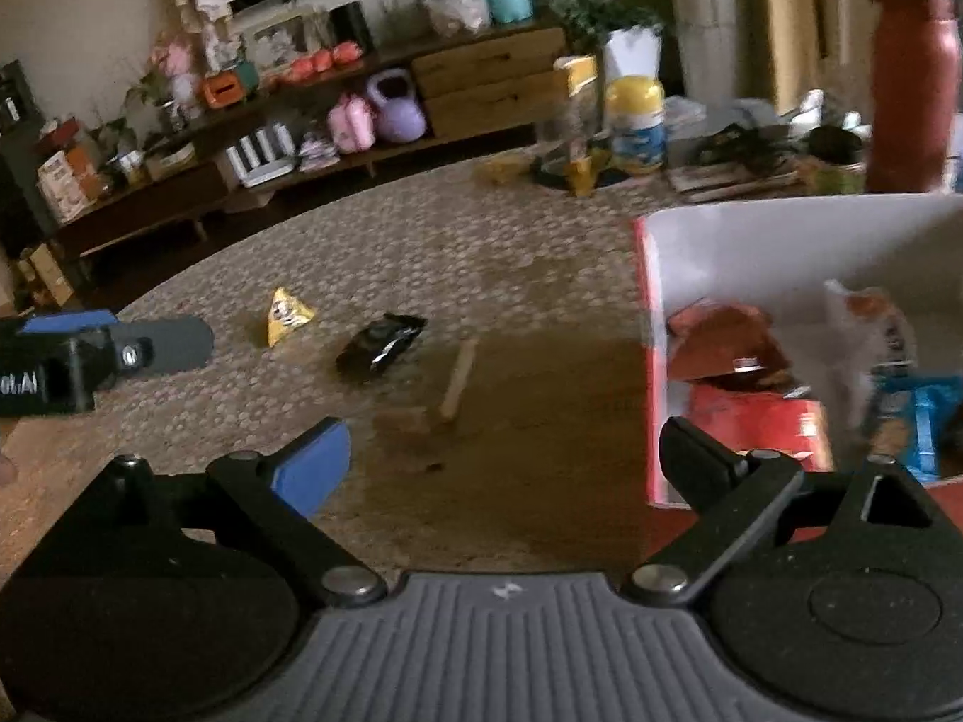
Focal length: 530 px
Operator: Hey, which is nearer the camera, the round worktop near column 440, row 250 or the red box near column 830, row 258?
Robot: red box
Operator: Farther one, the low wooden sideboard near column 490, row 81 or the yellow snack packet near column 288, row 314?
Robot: low wooden sideboard
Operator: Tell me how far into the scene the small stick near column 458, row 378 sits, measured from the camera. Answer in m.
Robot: 0.397
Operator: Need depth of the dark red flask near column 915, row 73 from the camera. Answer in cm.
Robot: 35.3
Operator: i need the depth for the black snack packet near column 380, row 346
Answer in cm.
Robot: 41.7
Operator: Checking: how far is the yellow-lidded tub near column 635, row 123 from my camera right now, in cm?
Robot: 54.0
